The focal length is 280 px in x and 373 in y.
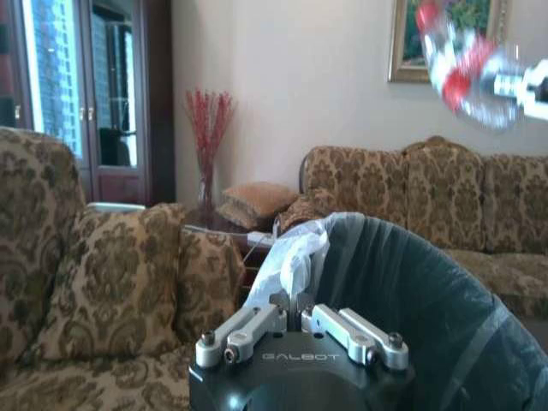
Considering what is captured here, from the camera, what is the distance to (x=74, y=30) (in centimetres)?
203.3

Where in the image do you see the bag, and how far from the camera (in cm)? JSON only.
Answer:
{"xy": [288, 258], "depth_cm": 23.6}

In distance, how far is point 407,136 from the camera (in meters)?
2.30

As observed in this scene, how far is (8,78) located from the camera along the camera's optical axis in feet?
7.18

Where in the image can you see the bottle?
[457, 65]

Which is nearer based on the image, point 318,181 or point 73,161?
point 73,161

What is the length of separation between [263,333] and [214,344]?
3.0 centimetres

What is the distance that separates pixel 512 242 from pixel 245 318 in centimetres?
241.4

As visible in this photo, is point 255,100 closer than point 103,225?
No

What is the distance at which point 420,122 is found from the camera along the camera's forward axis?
227.8cm

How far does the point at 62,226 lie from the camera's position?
101.4cm

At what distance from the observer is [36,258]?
90.9cm

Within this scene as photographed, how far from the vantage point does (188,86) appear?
2.42m

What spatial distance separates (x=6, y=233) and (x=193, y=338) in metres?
0.61

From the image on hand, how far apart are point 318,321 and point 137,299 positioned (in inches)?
34.50

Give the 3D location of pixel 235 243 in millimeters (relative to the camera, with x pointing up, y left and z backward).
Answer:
(-115, 177, -1146)

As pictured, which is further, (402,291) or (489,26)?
(489,26)

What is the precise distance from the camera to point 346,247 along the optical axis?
0.29 meters

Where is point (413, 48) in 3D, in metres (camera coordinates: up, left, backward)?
(0.943, -1.076, -2.211)
